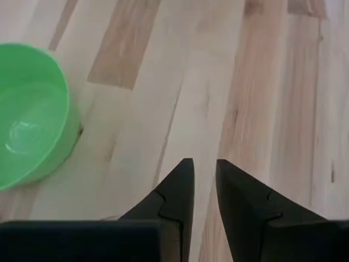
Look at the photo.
**Question:** How far in front of the tool tip does the green bowl seen at <0, 130> sit along the approach axis, ignoring sideways offset in metres? Digits only.
**Answer:** 0.108

**Question:** Should you shift left or right to be lined up with the green bowl seen at <0, 130>?
**Answer:** left

